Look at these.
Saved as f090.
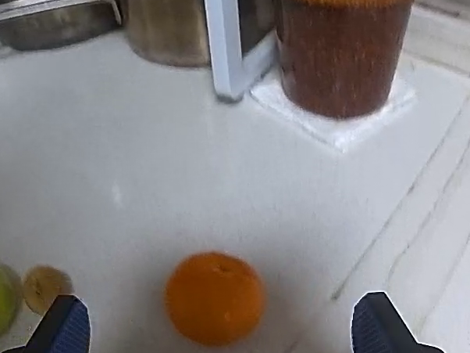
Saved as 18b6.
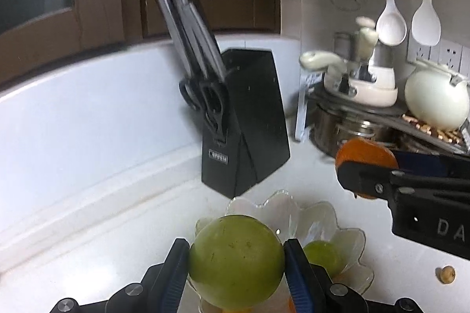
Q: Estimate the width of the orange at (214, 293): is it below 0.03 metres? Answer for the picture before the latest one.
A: no
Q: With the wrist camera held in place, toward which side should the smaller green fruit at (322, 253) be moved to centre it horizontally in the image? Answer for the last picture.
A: left
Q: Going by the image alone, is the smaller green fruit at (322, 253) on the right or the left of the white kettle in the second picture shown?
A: left
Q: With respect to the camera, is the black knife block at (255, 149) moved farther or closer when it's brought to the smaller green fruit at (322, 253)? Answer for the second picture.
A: closer
